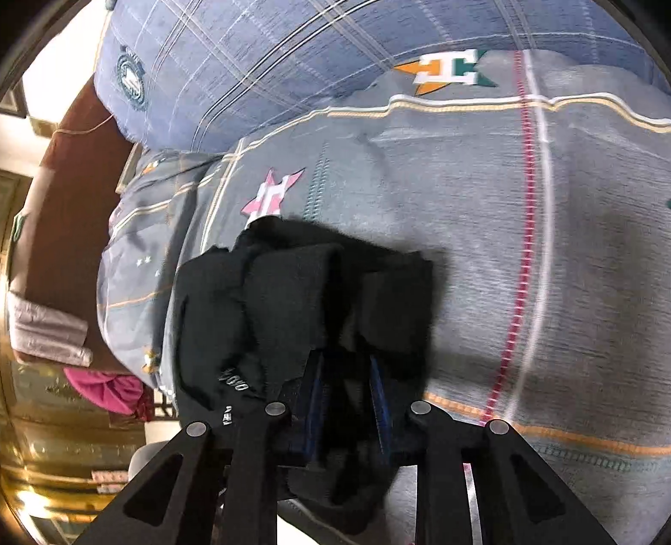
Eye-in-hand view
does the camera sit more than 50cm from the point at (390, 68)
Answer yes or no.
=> No
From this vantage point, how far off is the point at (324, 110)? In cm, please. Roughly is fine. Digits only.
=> 27
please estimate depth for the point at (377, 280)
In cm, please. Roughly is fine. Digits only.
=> 12
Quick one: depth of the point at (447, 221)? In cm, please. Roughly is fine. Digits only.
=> 13
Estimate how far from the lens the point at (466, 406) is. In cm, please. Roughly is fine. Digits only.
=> 10
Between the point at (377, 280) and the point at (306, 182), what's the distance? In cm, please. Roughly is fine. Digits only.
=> 14
